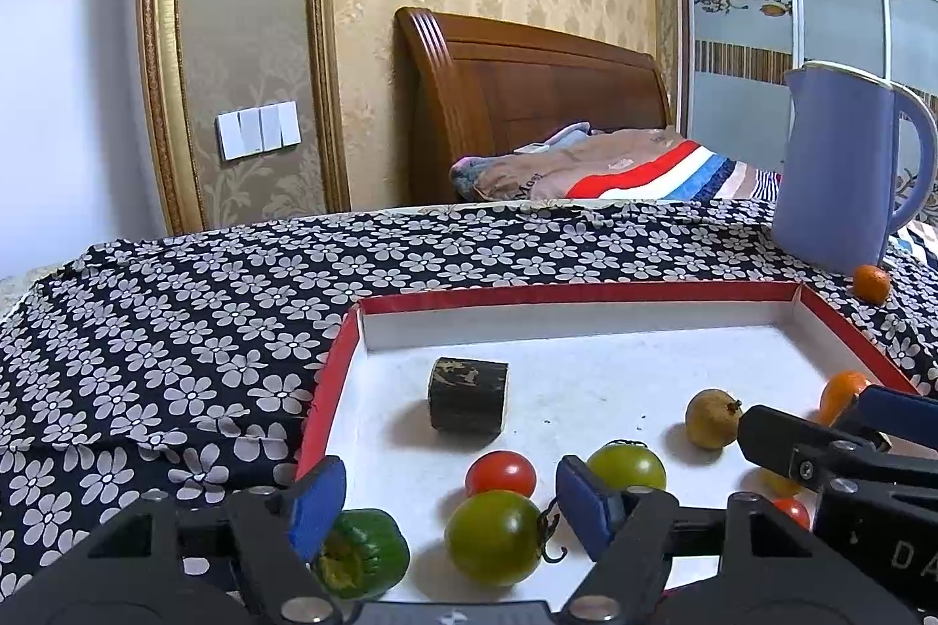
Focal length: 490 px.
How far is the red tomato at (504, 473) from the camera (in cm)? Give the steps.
Actual size ≈ 2.7 cm
Edge pixels: (466, 473), (536, 473)
Size in the image = 536 - 466 = 70 px
Distance = focal length * actual size / size in the image = 490 * 2.7 / 70 = 18.9 cm
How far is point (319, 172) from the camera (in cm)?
97.6
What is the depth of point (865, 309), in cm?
33.8
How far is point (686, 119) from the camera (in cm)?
286.3
